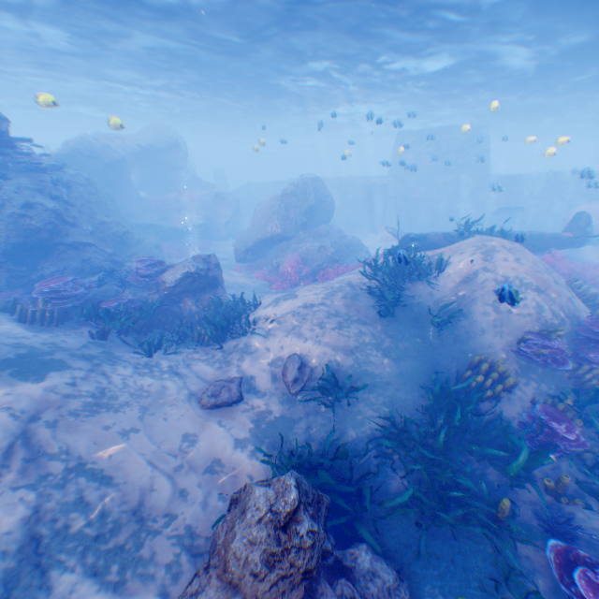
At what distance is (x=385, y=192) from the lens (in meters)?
33.9

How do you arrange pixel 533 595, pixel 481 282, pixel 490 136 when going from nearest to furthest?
pixel 533 595 → pixel 481 282 → pixel 490 136

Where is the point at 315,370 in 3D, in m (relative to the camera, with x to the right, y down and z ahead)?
(0.47, 2.04, 8.66)

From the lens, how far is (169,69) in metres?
21.2

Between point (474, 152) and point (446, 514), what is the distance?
35.8 meters

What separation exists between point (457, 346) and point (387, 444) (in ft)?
13.6

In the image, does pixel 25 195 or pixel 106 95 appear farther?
pixel 106 95

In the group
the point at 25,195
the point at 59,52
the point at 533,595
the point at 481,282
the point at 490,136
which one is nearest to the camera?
the point at 533,595

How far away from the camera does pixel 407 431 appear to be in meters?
6.70

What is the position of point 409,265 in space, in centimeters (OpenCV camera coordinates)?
(403, -125, 1098)

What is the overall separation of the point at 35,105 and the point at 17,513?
149ft

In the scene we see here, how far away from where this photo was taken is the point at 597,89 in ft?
79.0

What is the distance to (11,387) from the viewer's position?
6.00 meters

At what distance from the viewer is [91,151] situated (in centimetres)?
2030

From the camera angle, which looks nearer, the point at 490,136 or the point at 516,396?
the point at 516,396

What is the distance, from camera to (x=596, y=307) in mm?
11188

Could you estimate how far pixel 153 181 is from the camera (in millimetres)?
29812

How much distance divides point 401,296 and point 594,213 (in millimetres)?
23905

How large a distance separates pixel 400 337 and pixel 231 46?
1897 centimetres

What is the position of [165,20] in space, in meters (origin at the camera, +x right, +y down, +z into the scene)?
(-6.48, -13.48, 14.45)

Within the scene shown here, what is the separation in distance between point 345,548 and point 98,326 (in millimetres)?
9919

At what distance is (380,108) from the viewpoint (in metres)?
31.8

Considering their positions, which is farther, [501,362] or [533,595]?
[501,362]
